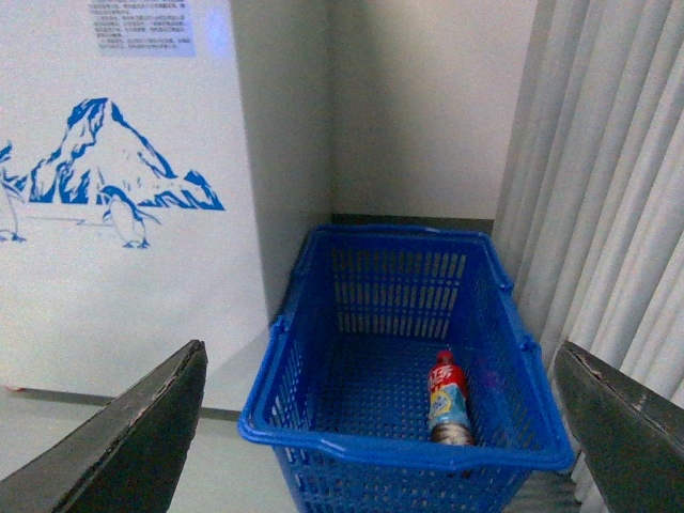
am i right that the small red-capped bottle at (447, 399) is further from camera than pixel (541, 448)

Yes.

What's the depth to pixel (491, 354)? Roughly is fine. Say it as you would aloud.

Six hundred twenty-nine millimetres.

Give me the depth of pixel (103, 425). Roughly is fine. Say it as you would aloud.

Seventy-one millimetres.

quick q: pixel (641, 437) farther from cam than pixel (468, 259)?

No.

